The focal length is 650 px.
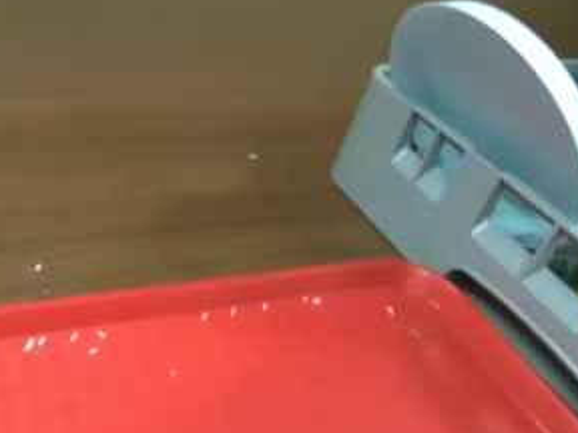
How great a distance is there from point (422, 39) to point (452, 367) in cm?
21.8

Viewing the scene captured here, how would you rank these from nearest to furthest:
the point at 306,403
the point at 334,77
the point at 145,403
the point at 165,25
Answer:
the point at 145,403
the point at 306,403
the point at 165,25
the point at 334,77

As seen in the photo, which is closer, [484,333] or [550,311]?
[550,311]

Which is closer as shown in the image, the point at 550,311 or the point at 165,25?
the point at 550,311

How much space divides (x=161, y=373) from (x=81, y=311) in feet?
0.21

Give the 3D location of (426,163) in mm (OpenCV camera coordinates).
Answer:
(99, -38, 509)

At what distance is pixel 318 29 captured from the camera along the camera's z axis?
72.5cm

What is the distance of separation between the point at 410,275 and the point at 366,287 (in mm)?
34

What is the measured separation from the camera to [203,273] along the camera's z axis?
45.7 cm

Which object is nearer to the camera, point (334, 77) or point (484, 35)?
point (484, 35)

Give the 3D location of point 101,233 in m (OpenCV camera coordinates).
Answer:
(-0.138, 0.012, 0.466)

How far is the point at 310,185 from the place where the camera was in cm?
58.9

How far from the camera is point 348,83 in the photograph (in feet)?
2.58

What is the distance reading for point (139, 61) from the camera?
65.1cm

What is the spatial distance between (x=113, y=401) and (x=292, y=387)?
107mm

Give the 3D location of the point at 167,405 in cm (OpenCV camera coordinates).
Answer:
(-6.7, 10.6, 35.1)

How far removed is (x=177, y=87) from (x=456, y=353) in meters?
0.40

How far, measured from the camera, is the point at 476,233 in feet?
1.55

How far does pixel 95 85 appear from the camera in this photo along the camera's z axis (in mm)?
644

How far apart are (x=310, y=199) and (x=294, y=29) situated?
23.0 cm

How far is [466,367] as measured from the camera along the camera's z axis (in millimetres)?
438

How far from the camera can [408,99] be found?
1.716 ft

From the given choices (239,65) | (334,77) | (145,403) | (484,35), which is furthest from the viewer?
(334,77)
